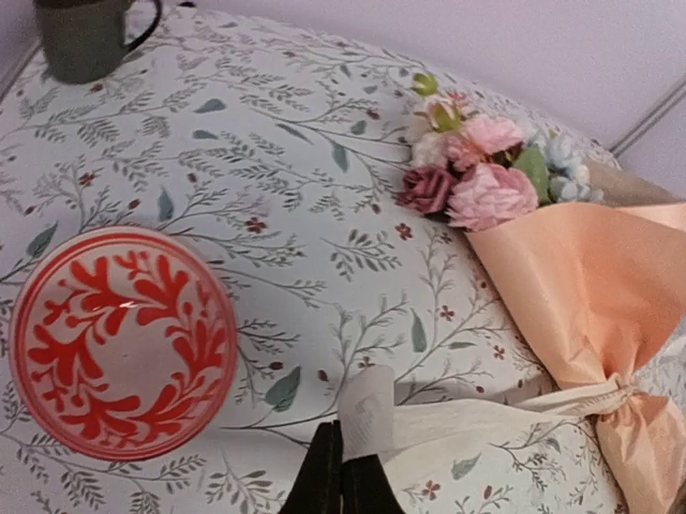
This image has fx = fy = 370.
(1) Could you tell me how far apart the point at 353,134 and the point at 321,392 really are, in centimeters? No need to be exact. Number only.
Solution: 25
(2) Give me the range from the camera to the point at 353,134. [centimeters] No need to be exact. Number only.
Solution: 35
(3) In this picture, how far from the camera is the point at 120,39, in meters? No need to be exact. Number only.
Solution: 0.26
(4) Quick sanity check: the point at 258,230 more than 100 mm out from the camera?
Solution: Yes.
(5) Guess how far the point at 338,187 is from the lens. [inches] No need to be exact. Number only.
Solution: 12
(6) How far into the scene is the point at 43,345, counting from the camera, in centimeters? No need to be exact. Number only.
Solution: 14
